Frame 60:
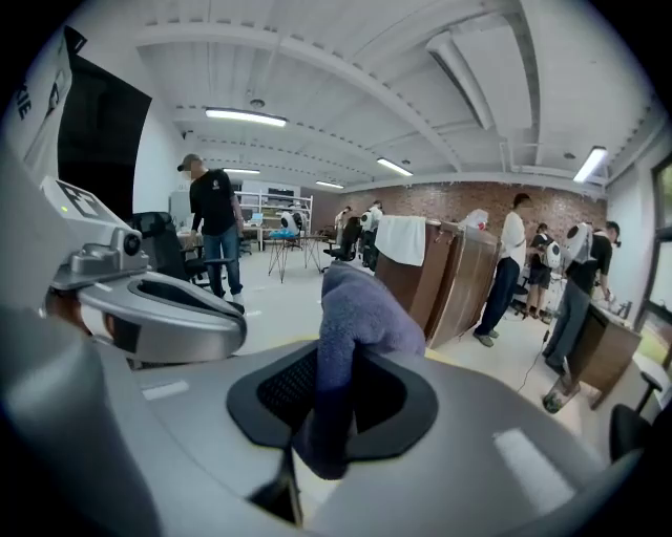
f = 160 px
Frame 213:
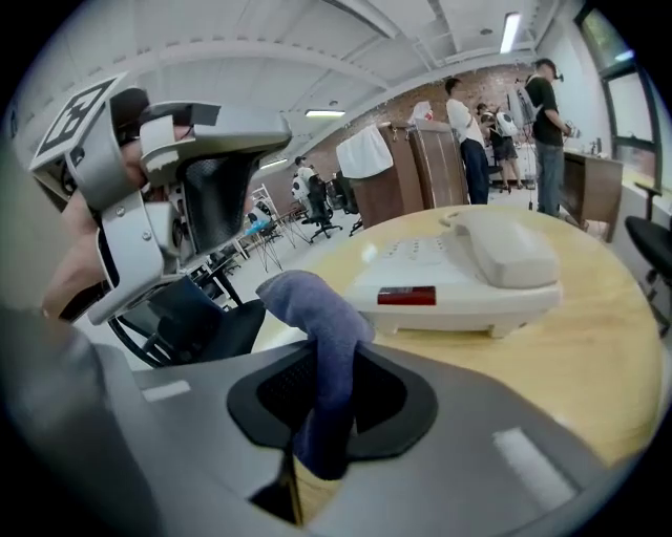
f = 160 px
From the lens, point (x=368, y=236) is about 0.40 m away.
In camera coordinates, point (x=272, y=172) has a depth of 4.63 m.
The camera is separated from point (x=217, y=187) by 0.09 m.
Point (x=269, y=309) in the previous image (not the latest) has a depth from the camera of 1.76 m.
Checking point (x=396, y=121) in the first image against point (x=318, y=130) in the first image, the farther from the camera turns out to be point (x=318, y=130) in the first image.
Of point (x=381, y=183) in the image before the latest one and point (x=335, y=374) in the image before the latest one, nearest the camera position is point (x=335, y=374) in the image before the latest one.
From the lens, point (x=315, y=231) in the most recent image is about 3.46 m away.
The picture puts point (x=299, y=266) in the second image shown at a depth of 2.35 m.
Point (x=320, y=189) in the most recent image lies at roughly 2.67 m from the camera.
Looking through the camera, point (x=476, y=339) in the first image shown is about 1.22 m away.
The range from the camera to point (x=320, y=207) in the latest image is 2.75 m.
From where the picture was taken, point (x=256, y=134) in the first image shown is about 2.58 m away.
